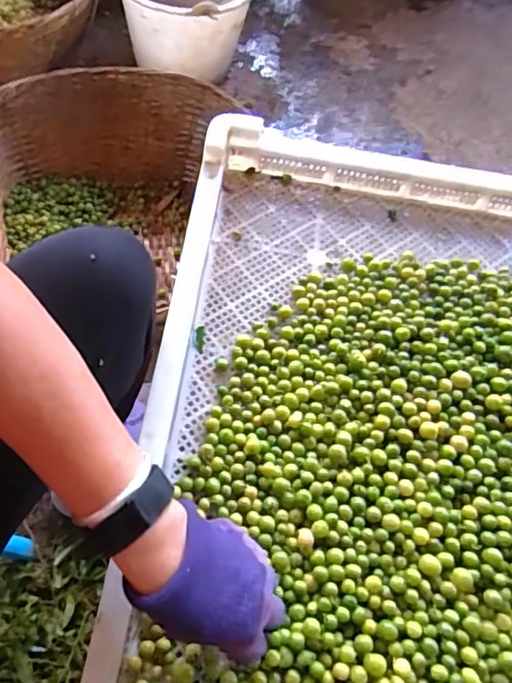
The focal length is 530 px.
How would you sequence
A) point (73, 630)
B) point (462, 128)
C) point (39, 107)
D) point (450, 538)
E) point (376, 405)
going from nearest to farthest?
point (450, 538) → point (376, 405) → point (73, 630) → point (39, 107) → point (462, 128)

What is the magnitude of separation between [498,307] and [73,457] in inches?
19.73

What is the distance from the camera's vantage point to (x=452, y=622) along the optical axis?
457 millimetres

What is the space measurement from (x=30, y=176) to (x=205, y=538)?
86.8 centimetres

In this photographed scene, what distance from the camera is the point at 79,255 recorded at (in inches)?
15.99

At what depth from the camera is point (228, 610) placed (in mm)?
336

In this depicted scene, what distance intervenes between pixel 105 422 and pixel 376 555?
278mm

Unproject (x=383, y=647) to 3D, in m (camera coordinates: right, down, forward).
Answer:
(0.098, 0.249, 0.439)

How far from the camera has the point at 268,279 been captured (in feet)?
2.005

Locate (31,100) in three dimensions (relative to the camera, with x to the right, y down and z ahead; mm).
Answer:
(-418, -437, 942)

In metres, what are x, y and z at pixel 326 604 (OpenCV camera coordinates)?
(0.054, 0.218, 0.444)

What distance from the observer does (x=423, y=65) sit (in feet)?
4.568

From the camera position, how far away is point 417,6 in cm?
149.6

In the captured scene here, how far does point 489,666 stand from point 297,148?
1.820 ft

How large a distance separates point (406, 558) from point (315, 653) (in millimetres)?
113

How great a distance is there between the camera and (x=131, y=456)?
333 mm

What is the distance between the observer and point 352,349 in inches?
22.63

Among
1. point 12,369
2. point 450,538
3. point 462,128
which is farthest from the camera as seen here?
point 462,128

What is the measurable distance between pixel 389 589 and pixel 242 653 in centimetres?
16.3

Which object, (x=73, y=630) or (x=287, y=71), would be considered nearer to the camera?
(x=73, y=630)

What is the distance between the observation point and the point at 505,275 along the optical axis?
2.149 feet

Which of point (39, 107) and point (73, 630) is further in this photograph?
point (39, 107)

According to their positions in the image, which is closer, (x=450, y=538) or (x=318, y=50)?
(x=450, y=538)
